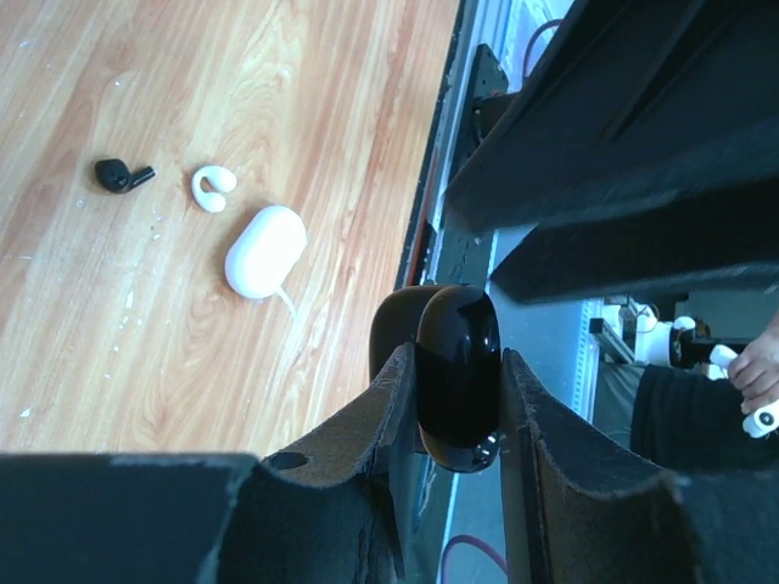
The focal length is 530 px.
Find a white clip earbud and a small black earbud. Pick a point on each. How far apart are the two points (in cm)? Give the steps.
White clip earbud: pixel (217, 175), depth ≈ 31.6 cm
Small black earbud: pixel (116, 179), depth ≈ 26.9 cm
Difference across the image ≈ 3.3 cm
Depth difference = 31.6 - 26.9 = 4.7 cm
Straight-line distance = √(difference across the image² + depth difference²) = √(3.3² + 4.7²) = 5.7 cm
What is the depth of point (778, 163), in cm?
9.5
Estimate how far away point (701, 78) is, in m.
0.103
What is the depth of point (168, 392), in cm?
30.1
